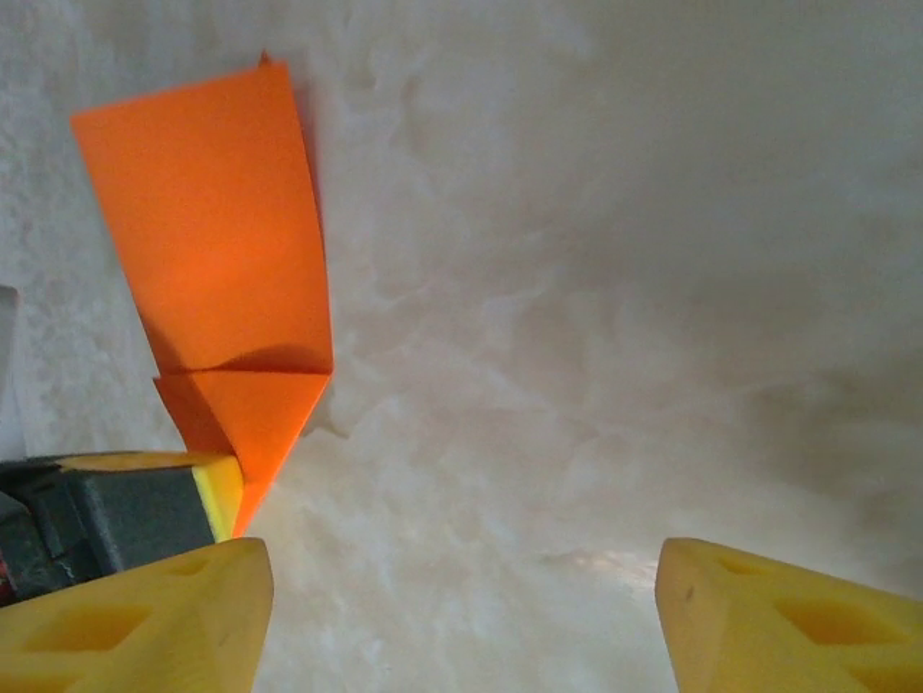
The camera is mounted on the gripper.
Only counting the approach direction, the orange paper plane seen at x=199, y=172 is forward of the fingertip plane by 14.8 cm.
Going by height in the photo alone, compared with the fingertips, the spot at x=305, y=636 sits lower.
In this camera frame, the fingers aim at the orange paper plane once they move up.
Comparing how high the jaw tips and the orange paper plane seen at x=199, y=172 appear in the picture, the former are lower.
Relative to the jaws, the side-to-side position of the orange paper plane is 9.7 cm to the left.
